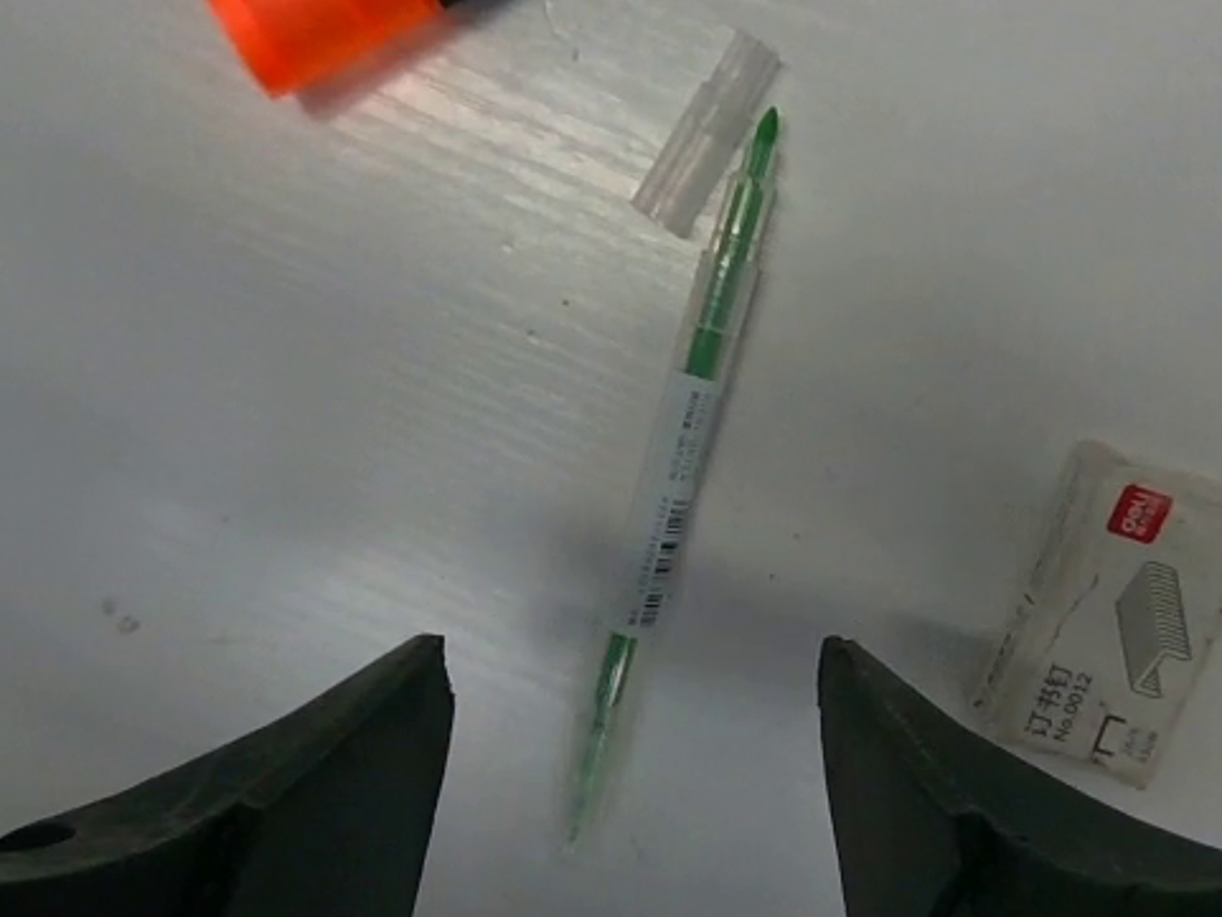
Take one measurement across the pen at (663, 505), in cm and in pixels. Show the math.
Real span ≈ 14.2 cm
Opposite edges: (570, 844), (772, 109)
Span in the image = √((772 - 570)² + (844 - 109)²) = 762 px
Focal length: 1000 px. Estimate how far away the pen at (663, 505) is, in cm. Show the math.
Depth = focal length · real span / span in the image = 1000 · 14.2 / 762 = 18.6 cm
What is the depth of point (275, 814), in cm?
8.4
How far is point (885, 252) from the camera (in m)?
0.17
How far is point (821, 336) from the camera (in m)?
0.17
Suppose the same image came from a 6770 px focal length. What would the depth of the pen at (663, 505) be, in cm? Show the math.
Depth = focal length · real span / span in the image = 6770 · 14.2 / 762 = 126.2 cm
